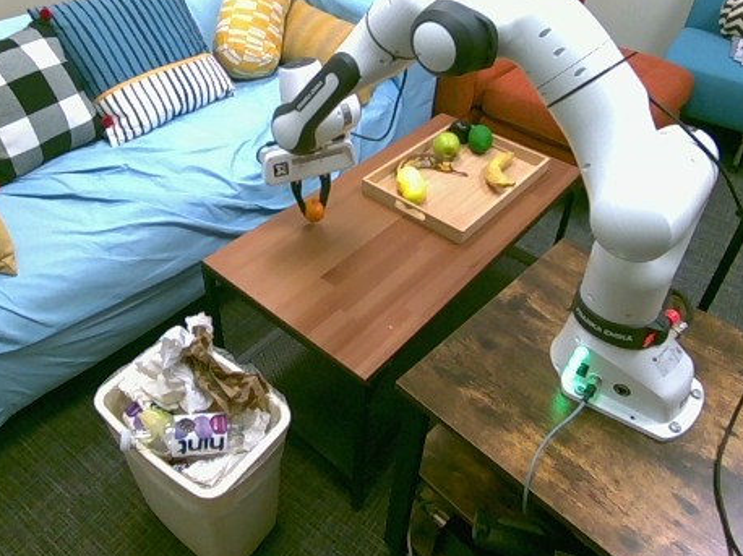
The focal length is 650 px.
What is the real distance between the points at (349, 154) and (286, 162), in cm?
13.6
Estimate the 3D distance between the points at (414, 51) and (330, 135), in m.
0.26
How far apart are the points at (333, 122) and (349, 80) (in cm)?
15.3
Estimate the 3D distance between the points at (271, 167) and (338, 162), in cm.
14.4
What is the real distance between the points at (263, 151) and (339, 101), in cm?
30.3
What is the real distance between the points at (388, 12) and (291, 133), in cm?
28.9
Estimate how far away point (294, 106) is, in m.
1.12
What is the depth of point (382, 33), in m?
0.99
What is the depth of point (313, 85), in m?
1.08
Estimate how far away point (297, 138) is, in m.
1.14
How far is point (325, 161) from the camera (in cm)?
135.5
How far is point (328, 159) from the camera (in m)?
1.36
